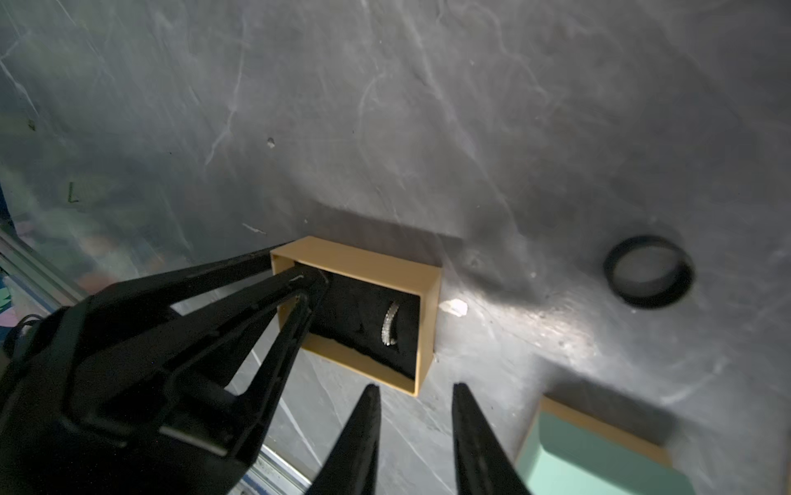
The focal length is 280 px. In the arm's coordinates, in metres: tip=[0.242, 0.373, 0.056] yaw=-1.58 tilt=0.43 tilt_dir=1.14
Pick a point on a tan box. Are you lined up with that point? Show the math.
Tan box: pixel (364, 261)
Spot straight below the gripper: (445, 327)
Offset right in the picture ≈ -0.037 m
Offset up in the picture ≈ 0.030 m
Picture right, in the arm's axes = (cos(yaw), sin(yaw)) = (cos(-1.58), sin(-1.58)) = (-0.009, -1.000)
Picture up, in the arm's axes = (-sin(yaw), cos(yaw)) = (1.000, -0.009)
Move = offset right × picture right + offset up × picture up = -0.037 × (-0.009, -1.000) + 0.030 × (1.000, -0.009) = (0.030, 0.037) m
New position = tip + move = (0.242, 0.373) + (0.030, 0.037) = (0.272, 0.410) m
Distance to move = √(0.030² + 0.037²) = 0.048 m
Lined up (within 0.02 m)? 0.048 ≥ 0.02, so no
